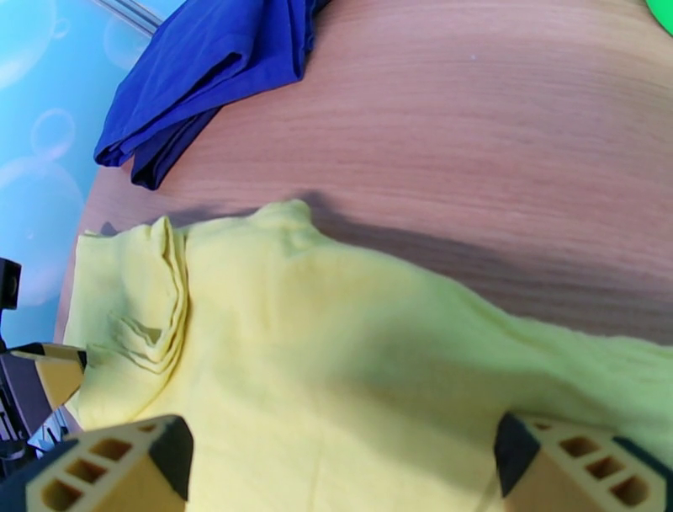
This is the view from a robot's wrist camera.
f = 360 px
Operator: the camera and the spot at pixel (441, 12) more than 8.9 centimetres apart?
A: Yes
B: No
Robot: A: Yes
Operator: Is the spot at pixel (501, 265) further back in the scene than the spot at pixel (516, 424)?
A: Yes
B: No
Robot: A: Yes
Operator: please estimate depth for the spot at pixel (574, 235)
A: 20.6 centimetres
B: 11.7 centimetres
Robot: B: 11.7 centimetres
